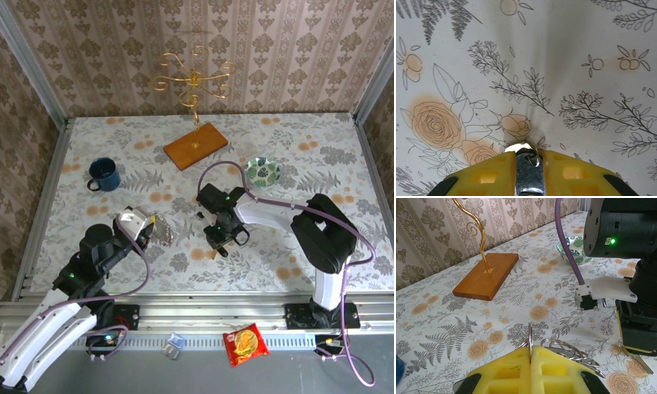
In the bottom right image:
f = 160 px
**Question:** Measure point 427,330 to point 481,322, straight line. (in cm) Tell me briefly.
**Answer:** The 3D distance between point 427,330 and point 481,322 comes to 13.1 cm.

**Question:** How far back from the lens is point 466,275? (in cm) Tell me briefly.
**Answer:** From the viewpoint of this photo, point 466,275 is 48.2 cm away.

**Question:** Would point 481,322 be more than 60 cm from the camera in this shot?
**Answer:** no

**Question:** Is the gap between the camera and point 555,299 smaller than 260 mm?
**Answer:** no

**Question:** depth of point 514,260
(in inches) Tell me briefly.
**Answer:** Point 514,260 appears at a camera distance of 20.1 in.

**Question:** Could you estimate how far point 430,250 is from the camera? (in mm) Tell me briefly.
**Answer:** Measured from the camera, point 430,250 is 528 mm away.

